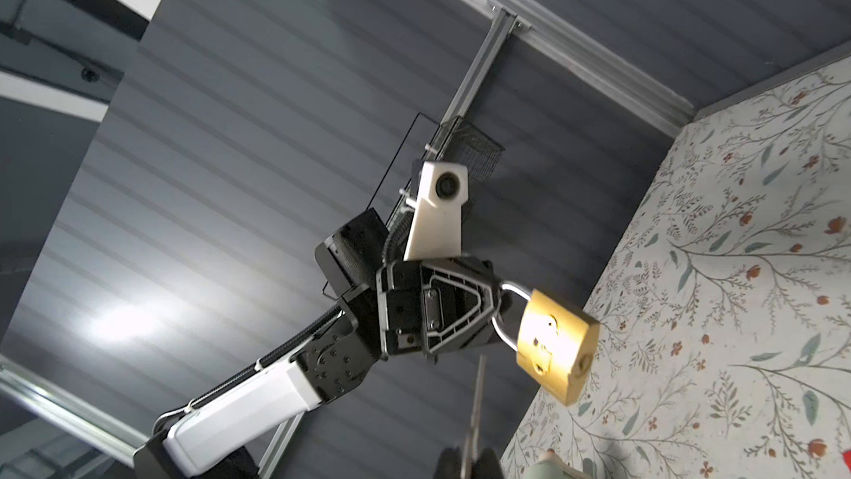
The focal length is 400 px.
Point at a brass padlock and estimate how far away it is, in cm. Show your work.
Pixel: (559, 331)
Endpoints: (526, 371), (557, 302)
Size in the image = sqrt((557 - 526)^2 + (371 - 302)^2) = 76 px
True size ≈ 4.3 cm
Distance = focal length * true size / size in the image = 400 * 4.3 / 76 = 22.6 cm
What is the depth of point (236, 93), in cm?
73.1
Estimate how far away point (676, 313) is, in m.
0.457
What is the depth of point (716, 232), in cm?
46.2
